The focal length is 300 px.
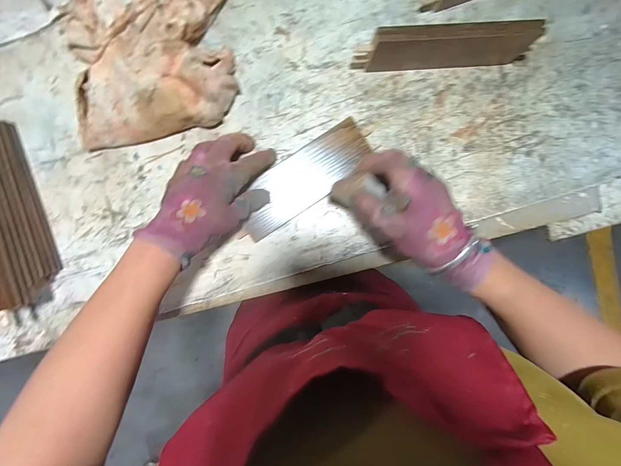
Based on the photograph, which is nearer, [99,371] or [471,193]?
[99,371]

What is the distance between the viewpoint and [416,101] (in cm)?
38.4

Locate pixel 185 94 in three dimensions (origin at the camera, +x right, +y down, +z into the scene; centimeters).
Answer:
(-13.9, -15.4, 33.6)

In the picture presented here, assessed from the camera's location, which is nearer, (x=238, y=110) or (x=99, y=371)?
(x=99, y=371)

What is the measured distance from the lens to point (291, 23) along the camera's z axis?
1.219 ft

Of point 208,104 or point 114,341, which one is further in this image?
point 208,104

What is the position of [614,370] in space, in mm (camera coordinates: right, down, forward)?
(238, 108, 236)

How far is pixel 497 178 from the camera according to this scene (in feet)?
1.297

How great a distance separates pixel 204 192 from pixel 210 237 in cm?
4.5

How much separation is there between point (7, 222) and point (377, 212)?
395 mm

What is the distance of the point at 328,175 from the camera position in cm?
38.2

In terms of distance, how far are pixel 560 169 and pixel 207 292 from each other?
1.615 feet

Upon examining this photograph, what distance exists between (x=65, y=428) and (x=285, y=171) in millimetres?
309

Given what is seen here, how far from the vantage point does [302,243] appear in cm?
38.5

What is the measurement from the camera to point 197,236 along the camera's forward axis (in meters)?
0.288

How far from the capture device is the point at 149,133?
0.356 metres

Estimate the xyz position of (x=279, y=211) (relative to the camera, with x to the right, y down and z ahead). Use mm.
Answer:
(-39, -27, 383)

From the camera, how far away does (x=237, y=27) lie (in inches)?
14.58

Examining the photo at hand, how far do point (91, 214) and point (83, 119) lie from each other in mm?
112

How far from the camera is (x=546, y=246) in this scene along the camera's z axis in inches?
41.30

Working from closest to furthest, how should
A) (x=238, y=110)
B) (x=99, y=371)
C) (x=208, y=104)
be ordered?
(x=99, y=371) → (x=208, y=104) → (x=238, y=110)

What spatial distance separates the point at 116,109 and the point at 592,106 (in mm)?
595

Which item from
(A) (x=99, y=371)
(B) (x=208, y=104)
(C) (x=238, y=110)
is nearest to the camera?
(A) (x=99, y=371)
